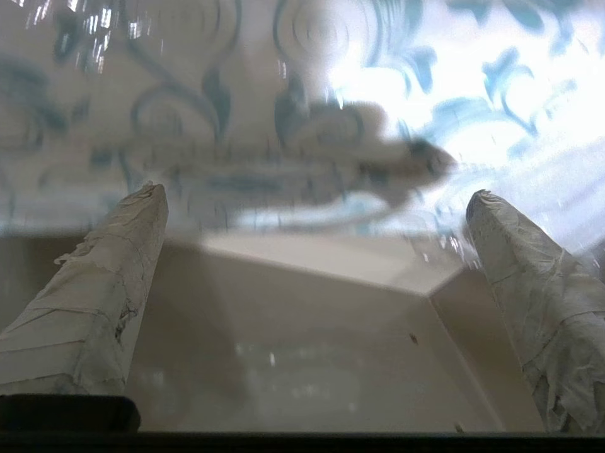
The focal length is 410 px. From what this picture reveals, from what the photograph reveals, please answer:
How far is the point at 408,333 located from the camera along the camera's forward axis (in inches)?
11.51

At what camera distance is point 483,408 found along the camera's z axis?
28.1 cm

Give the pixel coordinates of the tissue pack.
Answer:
(259, 95)

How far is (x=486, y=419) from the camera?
27.8cm

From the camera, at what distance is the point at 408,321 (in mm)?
301
